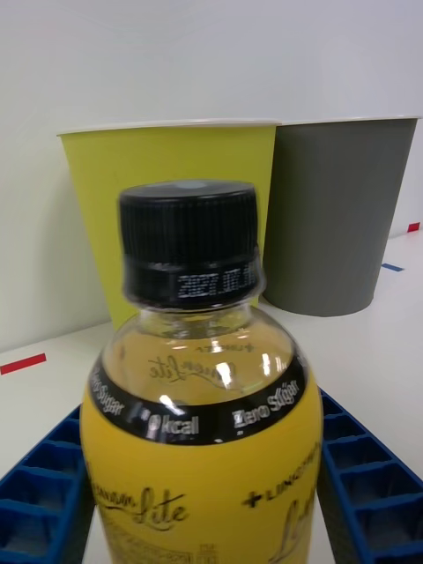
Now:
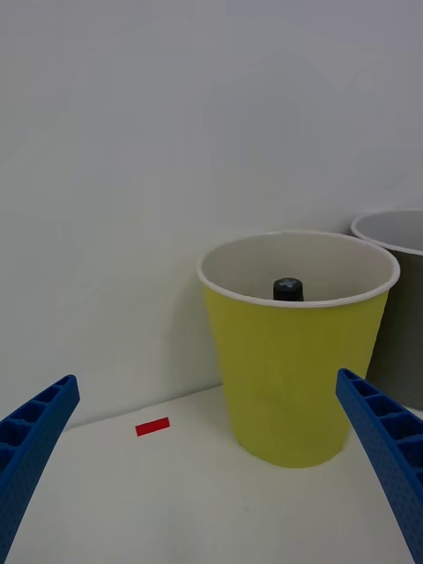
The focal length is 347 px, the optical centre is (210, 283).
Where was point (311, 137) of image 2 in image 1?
[191, 22]
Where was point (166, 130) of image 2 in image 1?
out of view
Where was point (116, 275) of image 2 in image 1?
out of view
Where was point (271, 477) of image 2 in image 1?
hidden
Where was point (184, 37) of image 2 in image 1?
out of view
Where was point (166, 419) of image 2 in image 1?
[42, 355]
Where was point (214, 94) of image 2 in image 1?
out of view
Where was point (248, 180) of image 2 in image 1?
[124, 60]
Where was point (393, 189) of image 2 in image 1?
[283, 100]
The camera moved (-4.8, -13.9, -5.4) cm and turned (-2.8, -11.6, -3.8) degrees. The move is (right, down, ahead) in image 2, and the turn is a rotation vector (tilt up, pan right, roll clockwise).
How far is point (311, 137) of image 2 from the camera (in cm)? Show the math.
In image 1: (191, 22)
Lens distortion: small
Without the rotation = (191, 22) rotated by (2.8, 11.6, 3.8) degrees = (281, -8)
Parallax in y = -8 - 137 = -145 px
Pixels from centre = -8 - 283 = -291 px
Depth = (focal length · move down - pixels from centre · move ahead) / parallax = (347 · (-13.9) - (-291) · (-5.4)) / (-145) = (-4823.3 - 1571.4) / (-145) = -6394.7 / (-145) = 44.1 cm
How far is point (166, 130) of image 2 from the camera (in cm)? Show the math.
In image 1: out of view, so can't triangulate
Depth ≈ 37.8 cm
